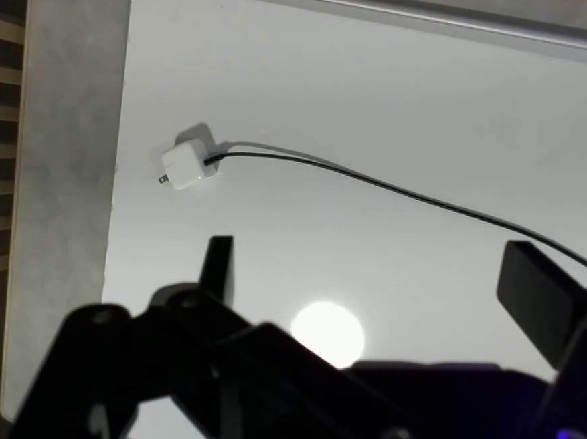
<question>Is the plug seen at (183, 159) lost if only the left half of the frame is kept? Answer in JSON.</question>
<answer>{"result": "no"}</answer>
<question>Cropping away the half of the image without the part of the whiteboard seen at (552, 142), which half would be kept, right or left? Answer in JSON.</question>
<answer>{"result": "right"}</answer>
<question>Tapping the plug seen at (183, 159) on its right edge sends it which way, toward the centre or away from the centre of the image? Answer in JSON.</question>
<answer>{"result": "away from the centre"}</answer>
